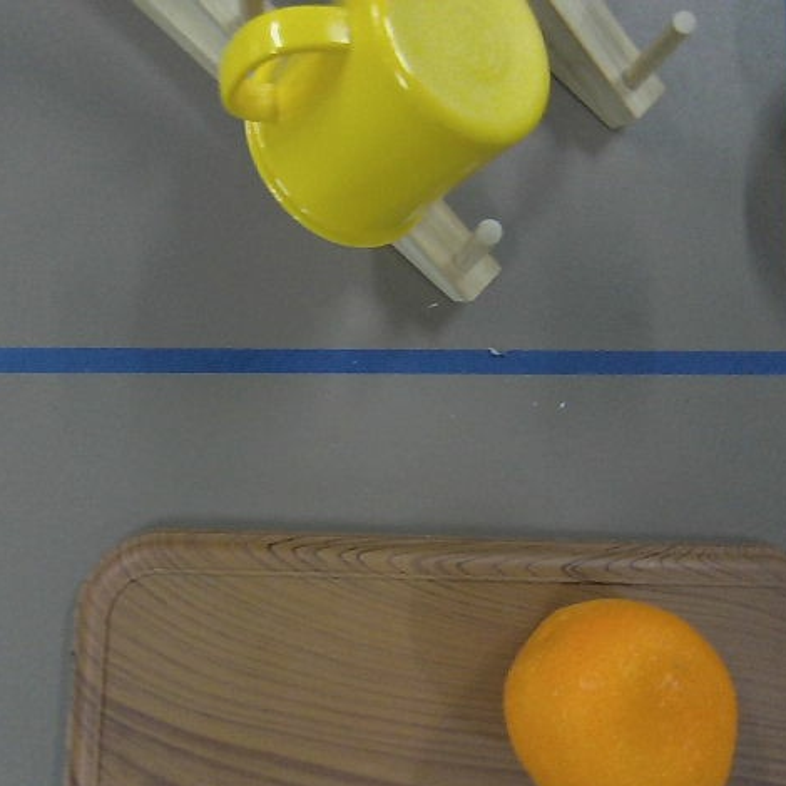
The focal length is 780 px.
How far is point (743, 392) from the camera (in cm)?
32.6
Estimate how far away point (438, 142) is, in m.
0.219
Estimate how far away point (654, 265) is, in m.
0.326
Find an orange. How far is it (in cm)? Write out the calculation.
Position in the image: (621, 711)
Opposite edges: (504, 700), (734, 700)
Apparent span = 734 − 504 = 230 px
True span ≈ 7.5 cm
Distance from the camera = focal length × true span ÷ apparent span = 780 × 7.5 ÷ 230 = 25.4 cm
